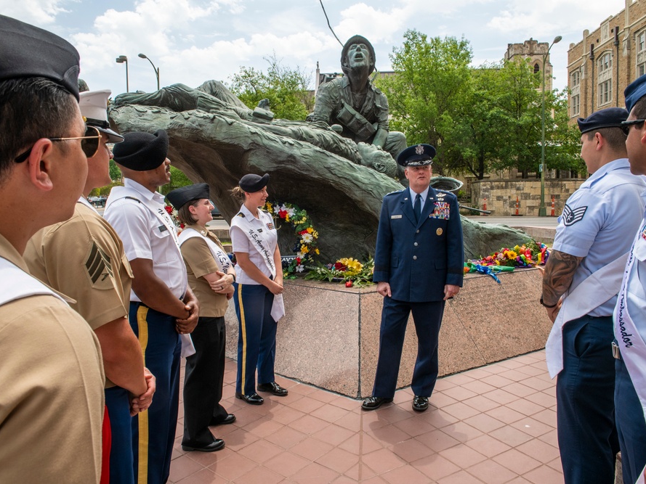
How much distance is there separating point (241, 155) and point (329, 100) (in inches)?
96.1

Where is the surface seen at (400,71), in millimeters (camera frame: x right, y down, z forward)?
(4698, -10326, 30877)

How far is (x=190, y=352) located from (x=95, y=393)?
218 cm

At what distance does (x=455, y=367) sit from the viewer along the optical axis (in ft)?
15.6

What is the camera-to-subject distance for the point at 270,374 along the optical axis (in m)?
4.29

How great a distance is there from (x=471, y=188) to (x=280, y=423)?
96.6 feet

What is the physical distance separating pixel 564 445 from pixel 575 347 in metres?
0.48

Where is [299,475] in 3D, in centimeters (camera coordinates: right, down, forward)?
(-14, 137, 298)

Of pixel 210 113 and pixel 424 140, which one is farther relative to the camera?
pixel 424 140

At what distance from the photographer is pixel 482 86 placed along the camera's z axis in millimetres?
31540

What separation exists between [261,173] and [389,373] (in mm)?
3109

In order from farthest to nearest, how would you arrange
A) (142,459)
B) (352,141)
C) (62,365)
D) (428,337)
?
1. (352,141)
2. (428,337)
3. (142,459)
4. (62,365)

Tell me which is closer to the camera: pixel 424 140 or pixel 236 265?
pixel 236 265

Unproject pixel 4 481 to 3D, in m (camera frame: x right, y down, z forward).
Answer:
(-0.42, 0.31, 0.66)

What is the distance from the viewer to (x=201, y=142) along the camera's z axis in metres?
5.84

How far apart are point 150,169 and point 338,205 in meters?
4.22

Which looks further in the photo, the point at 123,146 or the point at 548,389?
the point at 548,389

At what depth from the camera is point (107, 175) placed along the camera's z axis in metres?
2.09

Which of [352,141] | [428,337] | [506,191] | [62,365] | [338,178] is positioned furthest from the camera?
[506,191]

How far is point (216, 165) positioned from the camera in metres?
6.42

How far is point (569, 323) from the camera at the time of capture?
2.49 meters

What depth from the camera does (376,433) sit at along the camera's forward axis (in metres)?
3.53

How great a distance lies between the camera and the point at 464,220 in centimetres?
739
